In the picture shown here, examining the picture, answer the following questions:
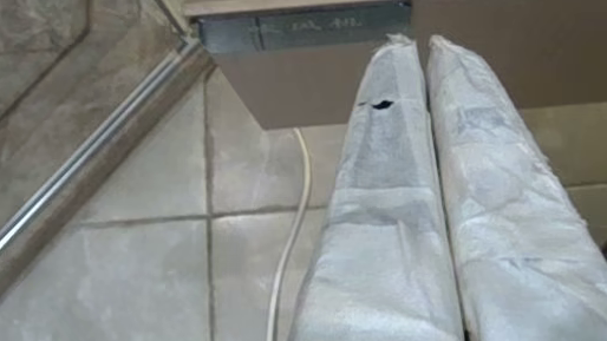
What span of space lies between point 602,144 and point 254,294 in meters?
0.35

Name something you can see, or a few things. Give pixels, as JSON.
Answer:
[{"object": "white cable", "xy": [291, 242]}]

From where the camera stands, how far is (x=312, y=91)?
0.42m

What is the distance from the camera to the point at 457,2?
0.33 metres

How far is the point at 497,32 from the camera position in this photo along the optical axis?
1.180ft

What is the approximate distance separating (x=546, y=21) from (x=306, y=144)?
1.225 ft

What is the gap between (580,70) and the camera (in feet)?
1.41

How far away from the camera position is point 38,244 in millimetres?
680

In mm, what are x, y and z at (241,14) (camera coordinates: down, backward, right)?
(-67, -321, -28)

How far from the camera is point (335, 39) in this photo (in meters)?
0.35

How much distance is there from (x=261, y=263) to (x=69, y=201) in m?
0.17

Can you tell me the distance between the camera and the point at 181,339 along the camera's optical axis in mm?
676

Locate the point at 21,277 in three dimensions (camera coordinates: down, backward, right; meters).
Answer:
(0.091, -0.684, -0.246)

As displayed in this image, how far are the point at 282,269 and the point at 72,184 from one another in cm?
19.6

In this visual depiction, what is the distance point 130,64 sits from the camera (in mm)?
696
